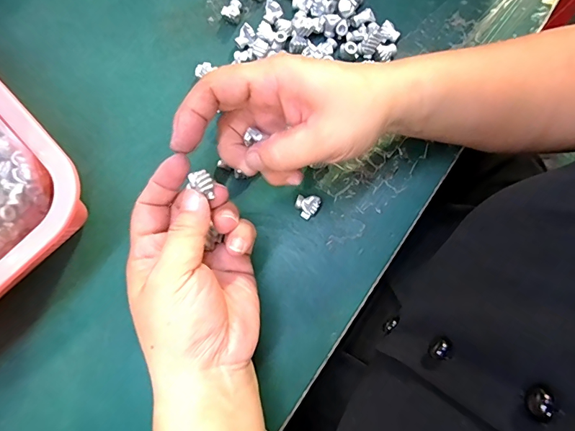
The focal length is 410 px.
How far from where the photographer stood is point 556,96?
0.812 ft

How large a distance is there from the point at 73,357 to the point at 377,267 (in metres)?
0.221

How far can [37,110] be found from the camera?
0.330 meters

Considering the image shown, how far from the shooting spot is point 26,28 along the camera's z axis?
344 mm

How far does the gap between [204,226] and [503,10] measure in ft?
0.990

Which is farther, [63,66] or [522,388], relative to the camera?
[63,66]

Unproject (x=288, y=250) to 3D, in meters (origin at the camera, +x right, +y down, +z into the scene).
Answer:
(0.001, 0.025, 0.300)

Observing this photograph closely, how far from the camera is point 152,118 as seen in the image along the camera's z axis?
32.5 centimetres

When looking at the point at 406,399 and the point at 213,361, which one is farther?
the point at 213,361

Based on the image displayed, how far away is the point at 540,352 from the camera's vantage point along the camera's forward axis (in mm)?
148

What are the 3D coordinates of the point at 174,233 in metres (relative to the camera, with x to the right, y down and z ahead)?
(-0.059, 0.009, 0.221)

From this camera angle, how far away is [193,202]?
231mm

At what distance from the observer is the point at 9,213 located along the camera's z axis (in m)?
0.255

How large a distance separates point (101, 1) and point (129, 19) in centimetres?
2.9

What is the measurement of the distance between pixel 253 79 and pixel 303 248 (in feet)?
0.432

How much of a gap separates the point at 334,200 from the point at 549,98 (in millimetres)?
157

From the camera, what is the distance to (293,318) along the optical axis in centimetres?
29.3

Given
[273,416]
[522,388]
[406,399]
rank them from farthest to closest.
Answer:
1. [273,416]
2. [406,399]
3. [522,388]

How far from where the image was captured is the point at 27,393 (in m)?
0.296

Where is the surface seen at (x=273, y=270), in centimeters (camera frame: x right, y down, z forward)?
(-1.0, 3.9, 29.8)

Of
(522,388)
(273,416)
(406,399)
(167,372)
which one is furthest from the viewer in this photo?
(273,416)

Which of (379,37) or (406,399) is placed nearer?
(406,399)

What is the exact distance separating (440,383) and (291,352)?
0.435 ft
